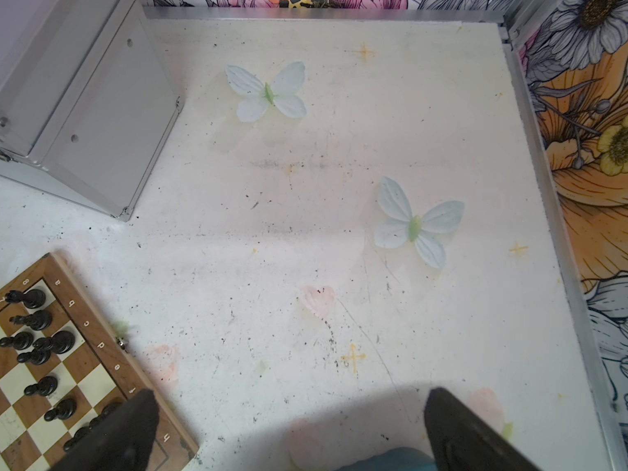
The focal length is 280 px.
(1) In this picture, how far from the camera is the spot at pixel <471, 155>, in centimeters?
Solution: Looks like 37.3 cm.
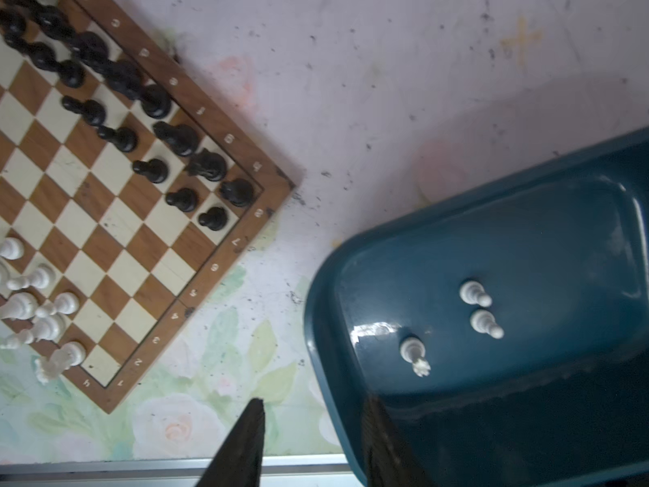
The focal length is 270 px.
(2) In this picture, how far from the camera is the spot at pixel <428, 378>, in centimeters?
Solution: Looks like 21.4 cm.
